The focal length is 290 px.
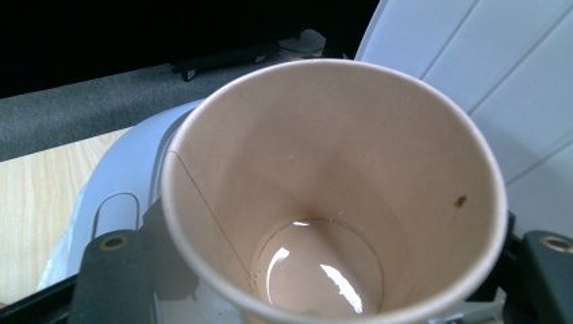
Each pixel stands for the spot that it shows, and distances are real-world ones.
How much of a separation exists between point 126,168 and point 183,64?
1471mm

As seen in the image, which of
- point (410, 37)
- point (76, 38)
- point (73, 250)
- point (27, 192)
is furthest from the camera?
point (76, 38)

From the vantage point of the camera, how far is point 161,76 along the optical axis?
60.43 inches

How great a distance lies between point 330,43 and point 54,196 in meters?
1.423

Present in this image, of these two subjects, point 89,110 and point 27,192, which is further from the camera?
point 89,110

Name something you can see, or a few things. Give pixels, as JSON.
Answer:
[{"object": "cup", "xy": [338, 147]}]

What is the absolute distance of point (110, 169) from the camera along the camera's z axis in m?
0.157

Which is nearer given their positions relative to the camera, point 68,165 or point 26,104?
point 68,165

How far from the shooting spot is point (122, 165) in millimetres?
158

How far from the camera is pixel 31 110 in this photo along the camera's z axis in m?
1.315

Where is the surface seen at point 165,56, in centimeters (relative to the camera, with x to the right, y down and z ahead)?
(-57.8, -50.7, 140.4)

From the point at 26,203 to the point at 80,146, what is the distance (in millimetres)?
107

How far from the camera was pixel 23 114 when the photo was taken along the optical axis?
1297 millimetres

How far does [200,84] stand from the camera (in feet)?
5.026

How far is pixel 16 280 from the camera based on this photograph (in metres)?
0.342

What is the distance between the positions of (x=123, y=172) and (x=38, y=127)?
1497mm

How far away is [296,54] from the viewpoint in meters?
1.677

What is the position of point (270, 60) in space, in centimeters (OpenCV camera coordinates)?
(-8.6, -58.0, 167.5)
